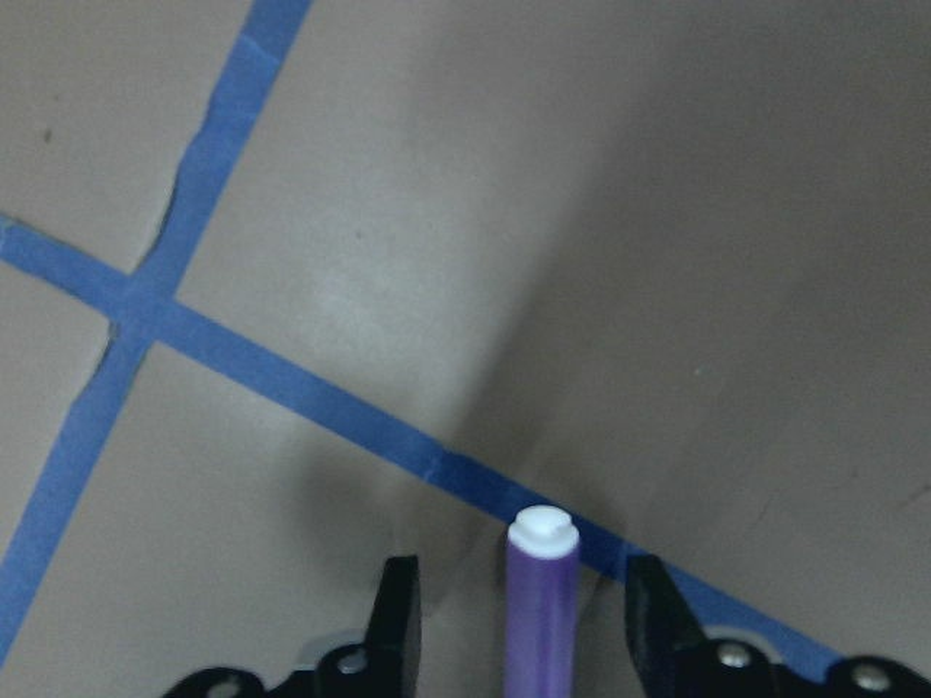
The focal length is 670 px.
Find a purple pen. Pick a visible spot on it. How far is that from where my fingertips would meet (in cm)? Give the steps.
Where the fingertips would meet: pixel (521, 593), depth ≈ 16.0 cm
Purple pen: pixel (541, 534), depth ≈ 14.5 cm
Ahead = object depth − fingertip depth = 14.5 − 16.0 = -1.5 cm
Right of the fingertips ≈ 0.3 cm
Down from the fingertips ≈ -1.8 cm
Straight-line distance = √(ahead² + right² + down²) = √((-1.5)² + 0.3² + (-1.8)²) = 2.4 cm
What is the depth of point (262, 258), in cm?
14.1
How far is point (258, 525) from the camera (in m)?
0.15
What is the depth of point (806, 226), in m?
0.14
